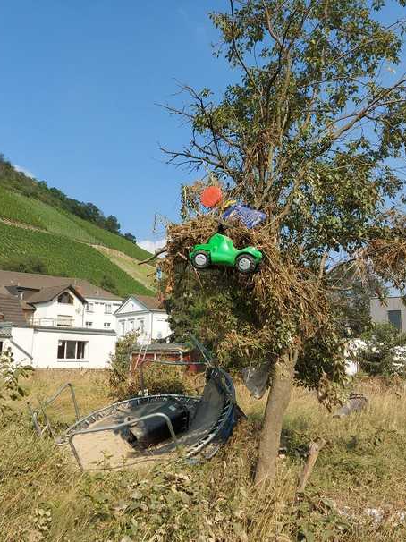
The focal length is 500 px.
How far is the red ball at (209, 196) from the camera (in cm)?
651.2
